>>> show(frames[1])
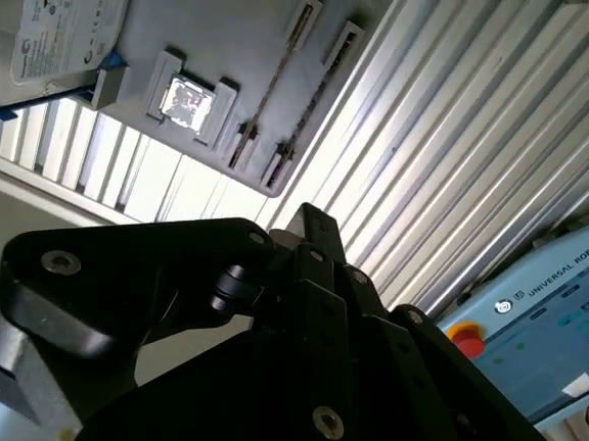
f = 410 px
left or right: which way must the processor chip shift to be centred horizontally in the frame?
right
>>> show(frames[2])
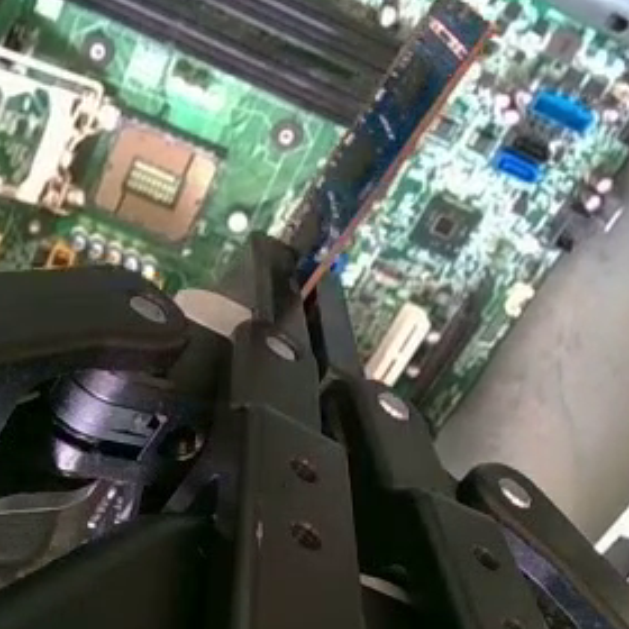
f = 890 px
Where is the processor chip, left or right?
left
